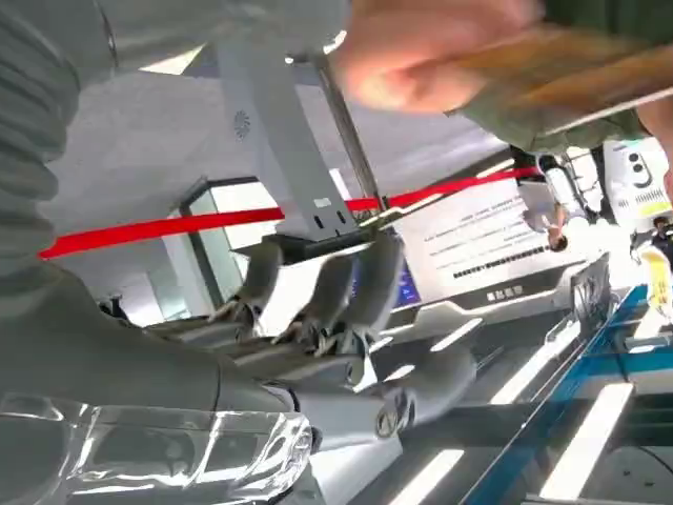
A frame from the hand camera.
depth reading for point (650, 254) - 6 ft
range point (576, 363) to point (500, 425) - 3 ft
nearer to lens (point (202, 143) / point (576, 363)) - Point (202, 143)
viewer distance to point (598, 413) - 10 ft
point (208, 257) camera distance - 13 ft
